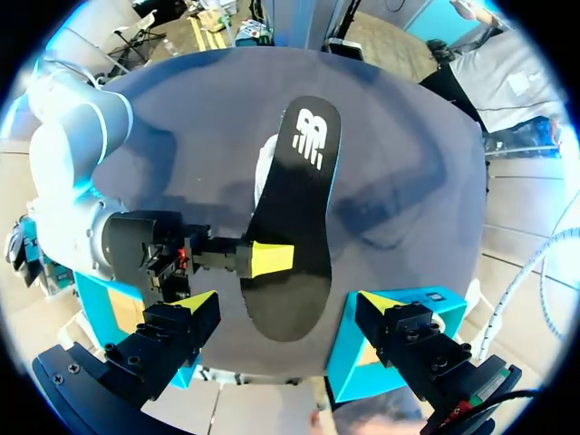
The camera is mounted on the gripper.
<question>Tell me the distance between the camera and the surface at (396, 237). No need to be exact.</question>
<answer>0.43 metres.</answer>
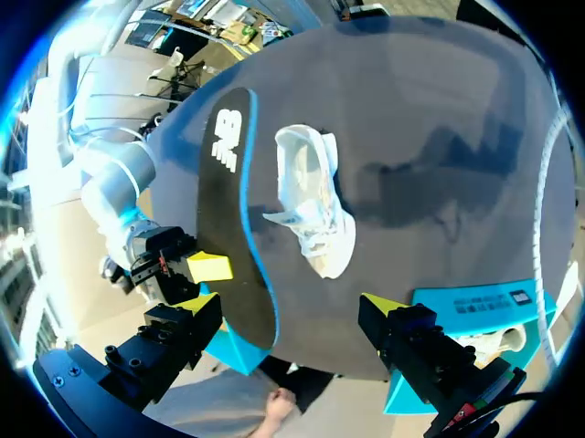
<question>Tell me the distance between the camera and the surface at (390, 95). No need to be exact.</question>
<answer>0.27 metres.</answer>
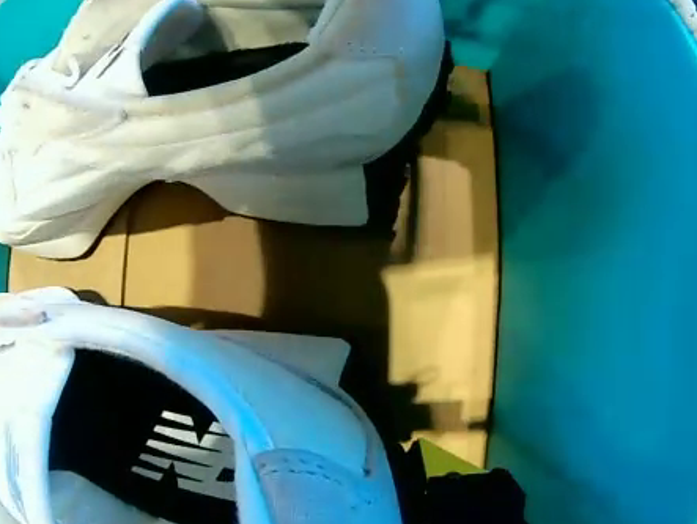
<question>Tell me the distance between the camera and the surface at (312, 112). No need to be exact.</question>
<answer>0.09 metres.</answer>
